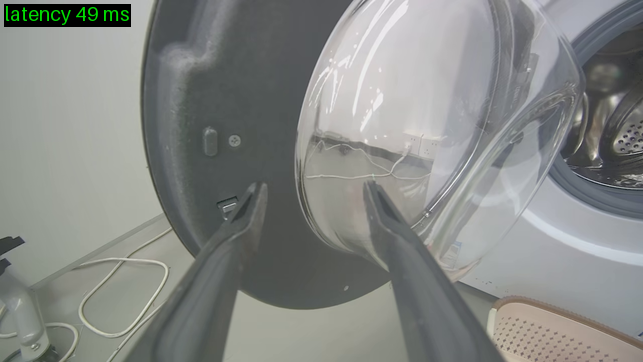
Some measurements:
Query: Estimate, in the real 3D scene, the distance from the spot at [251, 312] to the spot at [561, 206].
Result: 69.4 cm
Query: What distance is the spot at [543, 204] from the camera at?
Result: 43.5 cm
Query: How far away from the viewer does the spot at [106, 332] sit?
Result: 58.0 cm
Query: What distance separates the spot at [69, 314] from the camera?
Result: 61.5 cm
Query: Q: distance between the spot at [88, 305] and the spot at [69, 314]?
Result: 4.6 cm
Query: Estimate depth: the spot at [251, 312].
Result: 61.3 cm
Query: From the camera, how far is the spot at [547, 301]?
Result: 49.3 cm
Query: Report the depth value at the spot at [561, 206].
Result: 42.1 cm
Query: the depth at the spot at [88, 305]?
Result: 64.0 cm
